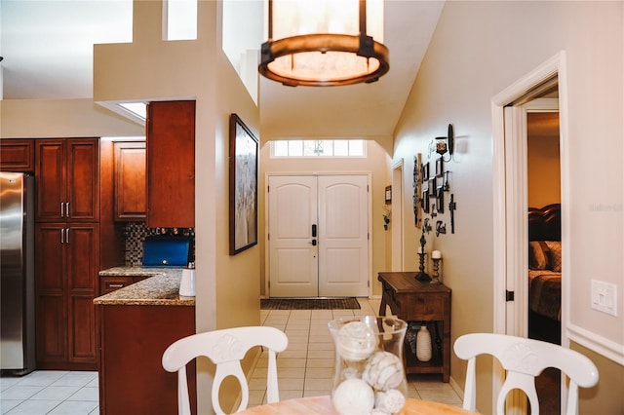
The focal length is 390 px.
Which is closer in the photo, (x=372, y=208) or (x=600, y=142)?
(x=600, y=142)

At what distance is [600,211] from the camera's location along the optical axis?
145cm

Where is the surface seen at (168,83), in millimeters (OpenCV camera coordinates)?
(-862, -745, 2357)

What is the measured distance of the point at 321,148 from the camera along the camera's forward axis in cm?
648

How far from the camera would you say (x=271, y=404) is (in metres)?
1.37

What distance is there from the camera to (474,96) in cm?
267

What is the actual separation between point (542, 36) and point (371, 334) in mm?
1661

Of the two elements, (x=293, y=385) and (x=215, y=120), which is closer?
(x=215, y=120)

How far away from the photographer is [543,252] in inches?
173

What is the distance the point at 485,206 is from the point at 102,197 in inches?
124

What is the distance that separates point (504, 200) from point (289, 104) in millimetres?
3128

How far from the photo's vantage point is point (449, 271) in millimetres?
3227

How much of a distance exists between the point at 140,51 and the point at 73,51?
1.95 meters

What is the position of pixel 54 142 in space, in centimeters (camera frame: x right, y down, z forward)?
(-233, -59, 356)

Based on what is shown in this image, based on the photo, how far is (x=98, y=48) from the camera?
241 centimetres

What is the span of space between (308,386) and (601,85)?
2.80m

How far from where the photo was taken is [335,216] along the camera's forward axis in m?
6.41

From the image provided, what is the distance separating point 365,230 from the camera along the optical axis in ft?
21.0

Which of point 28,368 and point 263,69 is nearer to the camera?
point 263,69

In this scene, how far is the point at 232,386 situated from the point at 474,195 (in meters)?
2.10

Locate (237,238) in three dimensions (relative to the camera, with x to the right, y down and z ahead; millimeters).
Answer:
(-517, 213, 2727)

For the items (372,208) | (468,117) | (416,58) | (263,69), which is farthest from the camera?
(372,208)

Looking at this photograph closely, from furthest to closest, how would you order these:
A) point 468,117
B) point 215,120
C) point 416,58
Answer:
point 416,58, point 468,117, point 215,120
